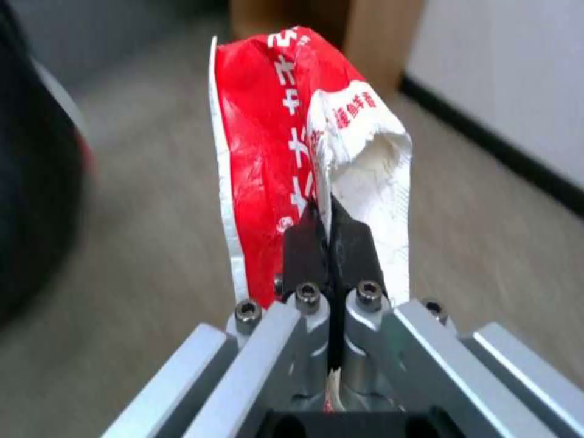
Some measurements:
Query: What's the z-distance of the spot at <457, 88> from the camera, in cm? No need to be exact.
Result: 80
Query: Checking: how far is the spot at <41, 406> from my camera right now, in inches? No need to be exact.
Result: 15
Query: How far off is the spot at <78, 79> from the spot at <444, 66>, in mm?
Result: 922
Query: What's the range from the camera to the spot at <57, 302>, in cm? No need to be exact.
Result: 46
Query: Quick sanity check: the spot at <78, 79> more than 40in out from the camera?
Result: Nope.
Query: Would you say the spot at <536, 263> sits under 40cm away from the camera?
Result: Nope.
